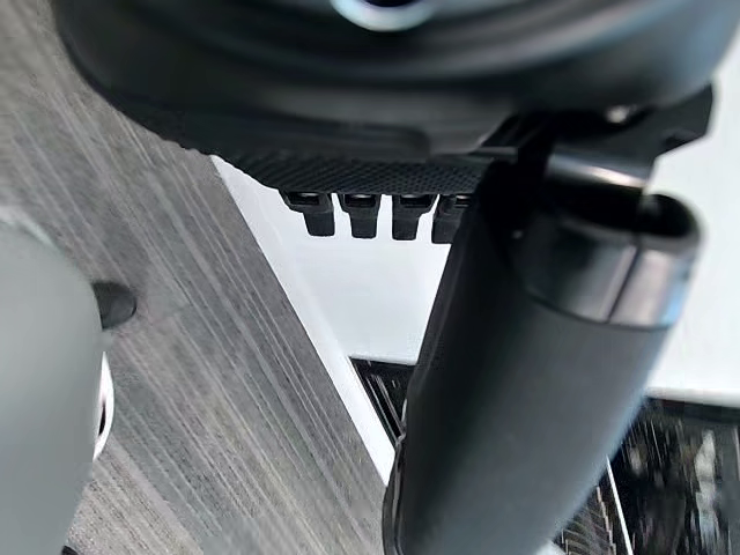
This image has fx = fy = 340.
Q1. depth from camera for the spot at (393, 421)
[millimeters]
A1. Around 630 mm.

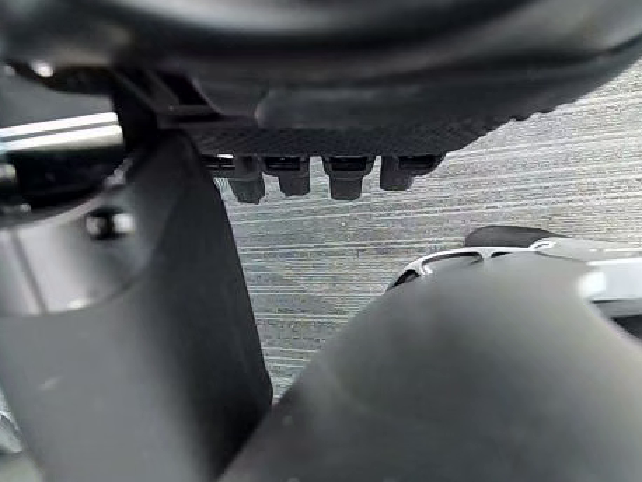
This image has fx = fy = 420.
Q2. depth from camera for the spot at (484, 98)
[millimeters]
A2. Around 59 mm.

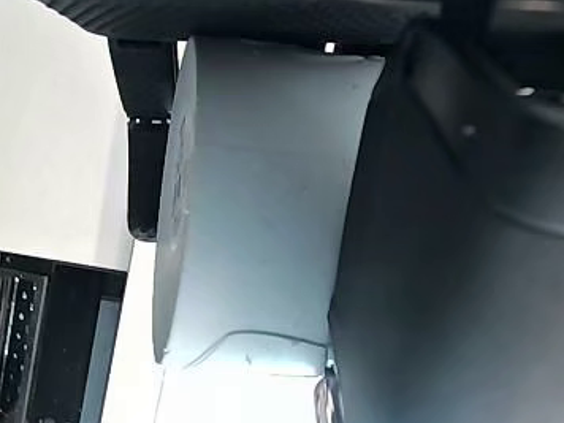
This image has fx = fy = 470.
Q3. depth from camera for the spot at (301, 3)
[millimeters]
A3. Around 70 mm.

